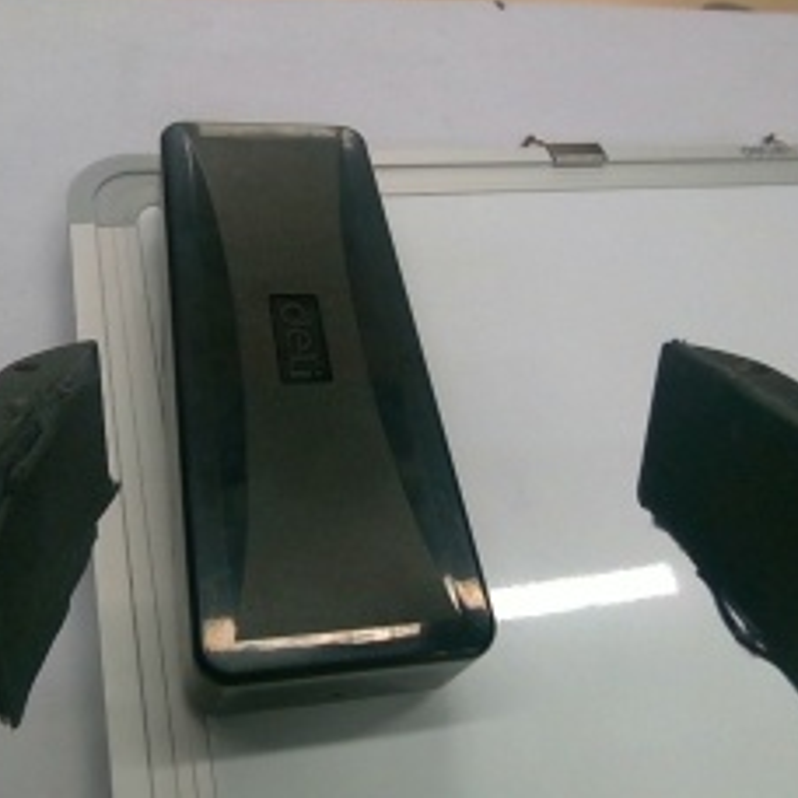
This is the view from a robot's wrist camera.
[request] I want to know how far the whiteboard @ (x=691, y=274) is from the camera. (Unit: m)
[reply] 0.220 meters
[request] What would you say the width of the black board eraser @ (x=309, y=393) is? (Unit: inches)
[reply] 1.9 inches
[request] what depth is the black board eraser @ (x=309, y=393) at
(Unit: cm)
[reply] 14.2 centimeters
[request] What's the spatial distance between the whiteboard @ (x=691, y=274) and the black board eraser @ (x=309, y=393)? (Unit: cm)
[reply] 14.1 centimeters
